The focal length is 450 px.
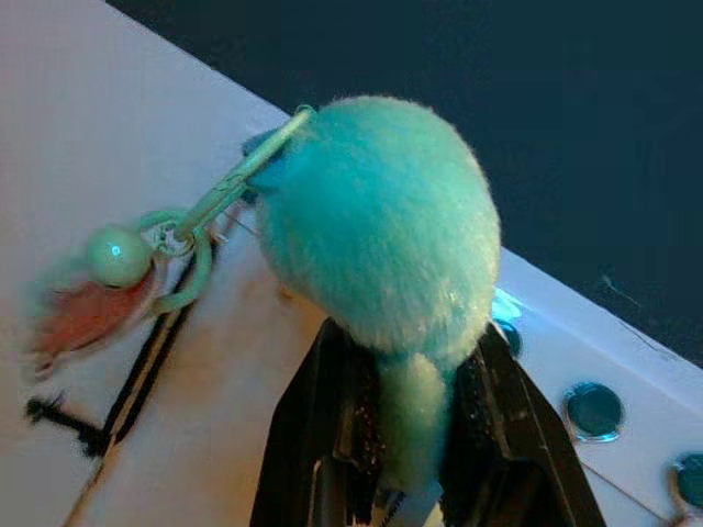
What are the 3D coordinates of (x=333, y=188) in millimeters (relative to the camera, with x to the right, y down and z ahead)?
(-3, -11, 70)

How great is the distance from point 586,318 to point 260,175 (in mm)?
134

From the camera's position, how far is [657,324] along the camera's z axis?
156 mm

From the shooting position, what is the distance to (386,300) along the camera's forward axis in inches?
2.73

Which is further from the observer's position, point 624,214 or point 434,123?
point 624,214

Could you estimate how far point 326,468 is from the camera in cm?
6.4

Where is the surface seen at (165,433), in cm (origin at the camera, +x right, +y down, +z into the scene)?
(-6.7, 6.3, 16.0)

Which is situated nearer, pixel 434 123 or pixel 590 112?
pixel 434 123

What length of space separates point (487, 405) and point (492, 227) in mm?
29

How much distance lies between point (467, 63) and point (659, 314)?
0.118 metres

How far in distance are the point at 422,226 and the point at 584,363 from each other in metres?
0.120

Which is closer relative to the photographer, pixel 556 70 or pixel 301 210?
pixel 301 210

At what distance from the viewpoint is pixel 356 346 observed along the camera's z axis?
0.075 m

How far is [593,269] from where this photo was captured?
0.162m

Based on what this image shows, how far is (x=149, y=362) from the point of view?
0.525 feet

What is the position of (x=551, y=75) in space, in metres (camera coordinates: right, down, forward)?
(0.079, -0.072, 0.174)

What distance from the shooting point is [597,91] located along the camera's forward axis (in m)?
0.172

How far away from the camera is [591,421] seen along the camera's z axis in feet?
0.490

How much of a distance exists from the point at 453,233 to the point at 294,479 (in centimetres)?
4.3

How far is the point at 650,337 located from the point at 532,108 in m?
0.095

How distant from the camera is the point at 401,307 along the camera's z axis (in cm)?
6.9
